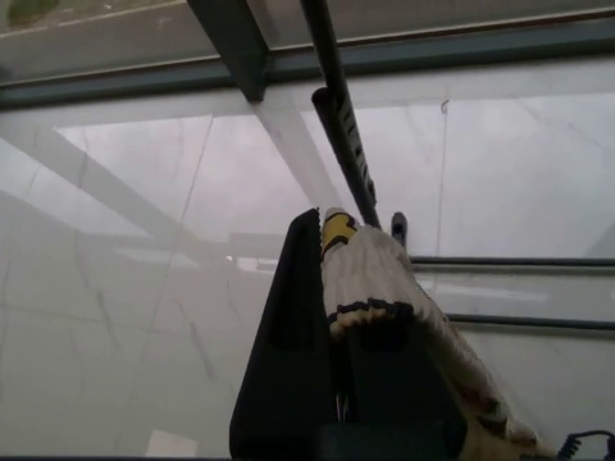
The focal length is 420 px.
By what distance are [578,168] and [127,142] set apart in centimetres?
141.7

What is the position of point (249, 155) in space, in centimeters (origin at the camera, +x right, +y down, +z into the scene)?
(-18.9, -24.0, 133.0)

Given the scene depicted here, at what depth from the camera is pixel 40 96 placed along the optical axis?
1691mm

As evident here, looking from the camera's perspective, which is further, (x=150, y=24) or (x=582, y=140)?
(x=150, y=24)

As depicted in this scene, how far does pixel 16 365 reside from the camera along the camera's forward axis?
1242 millimetres

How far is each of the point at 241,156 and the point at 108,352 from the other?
72.0 centimetres

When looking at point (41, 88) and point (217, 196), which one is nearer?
point (217, 196)

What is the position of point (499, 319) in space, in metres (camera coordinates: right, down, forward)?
(0.432, 0.202, 0.961)

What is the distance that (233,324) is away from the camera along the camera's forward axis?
1.127 m

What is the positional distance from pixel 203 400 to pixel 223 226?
49.6cm

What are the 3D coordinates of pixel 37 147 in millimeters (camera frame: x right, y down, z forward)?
(-1108, -340, 1638)

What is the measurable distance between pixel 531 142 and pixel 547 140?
0.039 metres

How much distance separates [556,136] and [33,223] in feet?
5.619

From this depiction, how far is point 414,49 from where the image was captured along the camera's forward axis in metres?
1.240

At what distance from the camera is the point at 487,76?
1203 mm

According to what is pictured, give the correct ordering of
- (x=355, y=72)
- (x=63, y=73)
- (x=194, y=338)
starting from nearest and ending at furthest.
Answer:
(x=194, y=338), (x=355, y=72), (x=63, y=73)

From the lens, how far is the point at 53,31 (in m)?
1.446

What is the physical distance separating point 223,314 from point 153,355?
234mm

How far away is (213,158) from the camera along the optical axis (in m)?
1.367

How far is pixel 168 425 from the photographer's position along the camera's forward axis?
41.53 inches

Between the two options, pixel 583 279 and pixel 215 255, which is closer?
pixel 583 279

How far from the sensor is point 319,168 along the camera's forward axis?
4.089ft

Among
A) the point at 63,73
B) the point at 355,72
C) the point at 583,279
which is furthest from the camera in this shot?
the point at 63,73
